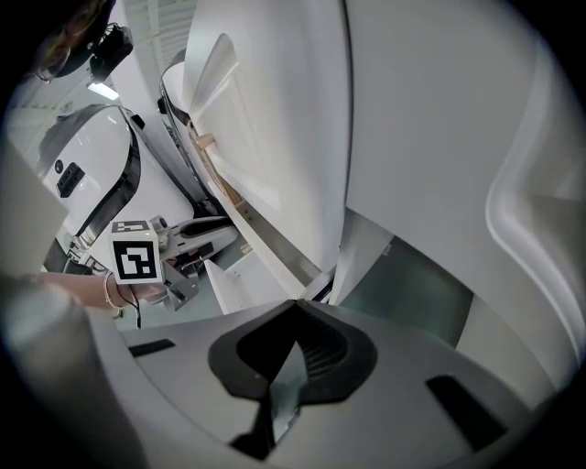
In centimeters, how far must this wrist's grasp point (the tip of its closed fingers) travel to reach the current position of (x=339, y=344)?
5.6

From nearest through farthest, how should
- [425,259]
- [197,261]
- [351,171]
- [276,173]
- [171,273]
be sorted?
1. [351,171]
2. [276,173]
3. [171,273]
4. [197,261]
5. [425,259]

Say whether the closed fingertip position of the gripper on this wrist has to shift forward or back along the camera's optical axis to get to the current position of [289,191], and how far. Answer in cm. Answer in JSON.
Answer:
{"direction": "back", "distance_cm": 2.2}

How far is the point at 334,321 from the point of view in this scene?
2.75 inches

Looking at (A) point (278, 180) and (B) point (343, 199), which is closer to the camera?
(B) point (343, 199)

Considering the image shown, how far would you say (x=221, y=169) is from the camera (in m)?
0.244

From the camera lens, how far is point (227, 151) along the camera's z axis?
0.141 m

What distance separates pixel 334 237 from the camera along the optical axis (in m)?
0.091

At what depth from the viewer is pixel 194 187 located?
1.057m

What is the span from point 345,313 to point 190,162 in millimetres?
1067

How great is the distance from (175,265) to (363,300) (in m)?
0.651

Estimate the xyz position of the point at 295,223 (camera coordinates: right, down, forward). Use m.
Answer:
(-0.002, -0.009, 0.117)

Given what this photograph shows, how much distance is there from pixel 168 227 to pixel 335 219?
261 millimetres

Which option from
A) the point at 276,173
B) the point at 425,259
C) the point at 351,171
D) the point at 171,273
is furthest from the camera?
the point at 425,259

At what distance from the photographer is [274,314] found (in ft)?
0.260

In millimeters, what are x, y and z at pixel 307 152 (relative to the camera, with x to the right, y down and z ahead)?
(4, -35, 54)

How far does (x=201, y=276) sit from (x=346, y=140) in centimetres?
95.1

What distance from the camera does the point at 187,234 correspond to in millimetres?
203

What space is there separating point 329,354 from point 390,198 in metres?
0.086

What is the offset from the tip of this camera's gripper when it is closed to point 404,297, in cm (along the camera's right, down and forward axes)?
(49.3, 23.3, 40.4)

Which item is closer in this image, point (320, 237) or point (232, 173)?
point (320, 237)

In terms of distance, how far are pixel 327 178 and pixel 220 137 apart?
0.510 feet

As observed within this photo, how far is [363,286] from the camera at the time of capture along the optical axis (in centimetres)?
57.8

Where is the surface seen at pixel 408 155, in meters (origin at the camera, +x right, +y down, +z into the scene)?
(0.032, -0.023, 0.030)

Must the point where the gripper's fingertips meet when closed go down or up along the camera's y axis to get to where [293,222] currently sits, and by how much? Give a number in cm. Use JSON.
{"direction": "up", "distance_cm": 6.4}

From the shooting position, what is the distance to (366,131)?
3.7 cm

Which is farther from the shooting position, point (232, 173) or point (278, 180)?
point (232, 173)
